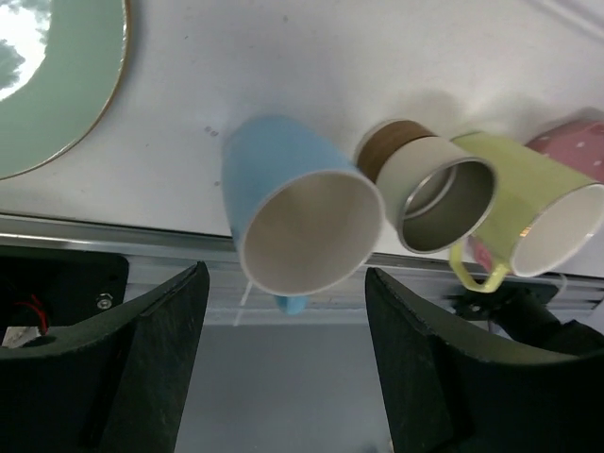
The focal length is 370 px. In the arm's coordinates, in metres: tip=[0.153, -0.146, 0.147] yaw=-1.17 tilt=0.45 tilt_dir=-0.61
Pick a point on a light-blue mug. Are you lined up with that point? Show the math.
Light-blue mug: pixel (305, 212)
Spot straight below the gripper: (244, 192)
Error right in the image: about 0.042 m
Error up in the image: about -0.035 m
Image right, in the arm's axes = (cos(yaw), sin(yaw)) = (cos(-1.17), sin(-1.17)) = (0.390, -0.921)
Image up, in the arm's axes = (-sin(yaw), cos(yaw)) = (0.921, 0.390)
Move = error right * image right + error up * image up = 0.042 * (0.390, -0.921) + (-0.035) * (0.921, 0.390) = (-0.016, -0.052) m
Goal = tip + move = (0.153, -0.146) + (-0.016, -0.052) = (0.137, -0.198) m
Distance to move = sqrt((-0.016)^2 + (-0.052)^2) = 0.054 m
Lined up (within 0.02 m)? 0.054 >= 0.02, so no
